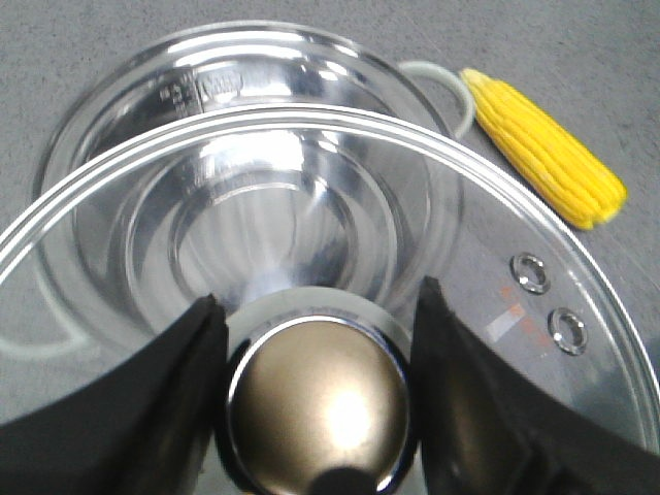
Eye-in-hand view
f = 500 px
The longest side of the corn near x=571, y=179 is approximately 0.18m.
